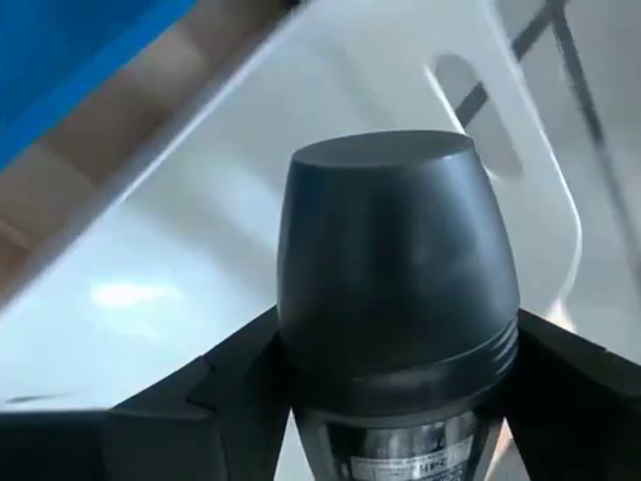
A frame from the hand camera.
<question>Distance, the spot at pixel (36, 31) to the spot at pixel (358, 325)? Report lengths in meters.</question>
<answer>About 0.125 m apart.</answer>
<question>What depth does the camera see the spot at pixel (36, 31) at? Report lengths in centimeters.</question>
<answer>About 12.6 cm.</answer>
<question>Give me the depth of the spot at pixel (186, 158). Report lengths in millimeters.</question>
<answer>Depth: 155 mm.</answer>
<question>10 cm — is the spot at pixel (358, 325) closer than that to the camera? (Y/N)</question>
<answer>Y.</answer>
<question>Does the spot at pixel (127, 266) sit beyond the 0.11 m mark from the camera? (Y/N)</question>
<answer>Y.</answer>
